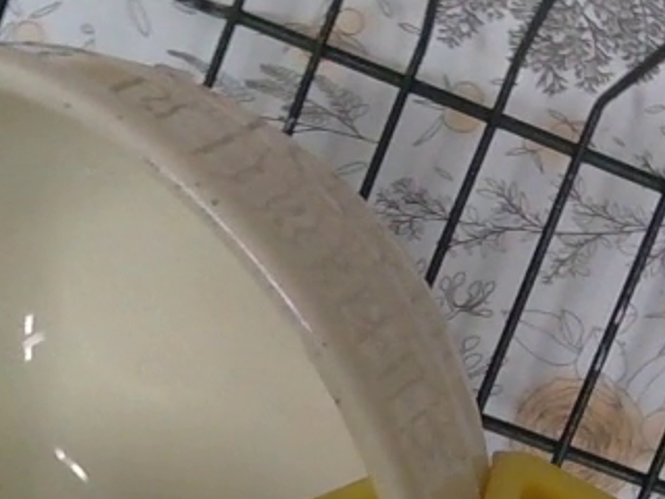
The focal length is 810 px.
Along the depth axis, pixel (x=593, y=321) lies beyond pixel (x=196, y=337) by 0.11 meters.
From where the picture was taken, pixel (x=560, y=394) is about 0.24 meters away.
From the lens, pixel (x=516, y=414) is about 0.25 meters away.
